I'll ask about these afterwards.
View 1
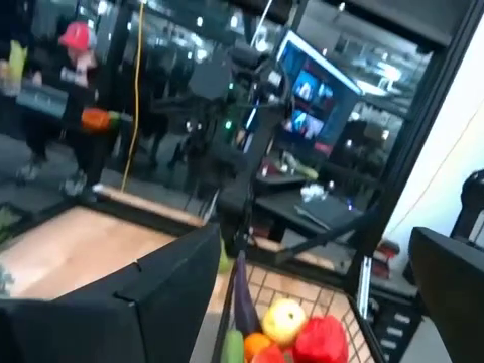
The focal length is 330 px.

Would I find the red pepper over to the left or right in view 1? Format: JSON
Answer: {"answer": "right"}
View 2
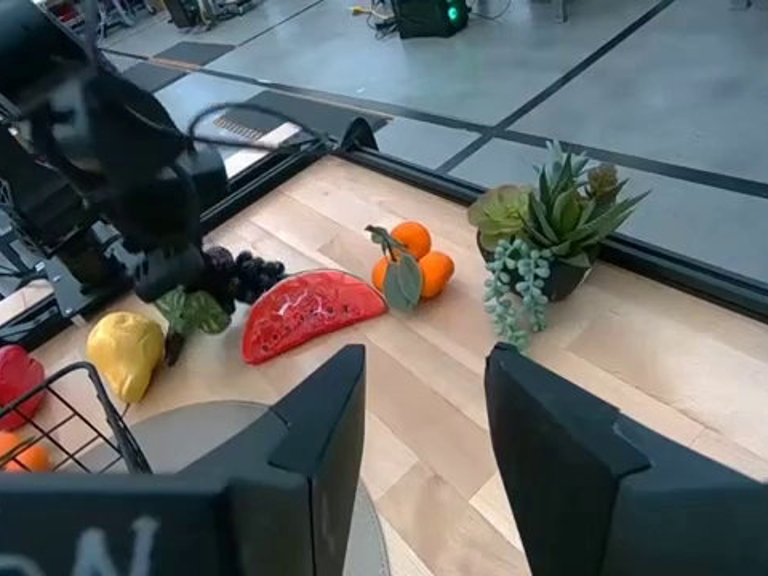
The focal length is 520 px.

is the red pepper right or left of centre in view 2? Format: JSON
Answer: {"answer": "left"}
